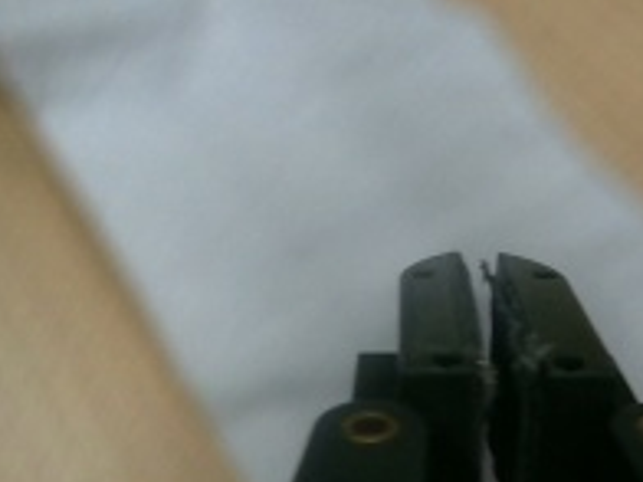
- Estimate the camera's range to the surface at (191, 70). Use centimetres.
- 14.1 cm
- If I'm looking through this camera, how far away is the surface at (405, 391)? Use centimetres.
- 7.6 cm
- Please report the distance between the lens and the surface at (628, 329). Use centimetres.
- 11.7 cm
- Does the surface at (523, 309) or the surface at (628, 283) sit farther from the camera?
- the surface at (628, 283)
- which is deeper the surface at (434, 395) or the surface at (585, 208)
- the surface at (585, 208)
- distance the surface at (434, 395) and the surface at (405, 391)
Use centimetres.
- 0.3 cm
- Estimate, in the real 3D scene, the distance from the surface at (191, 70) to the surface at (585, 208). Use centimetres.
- 7.8 cm
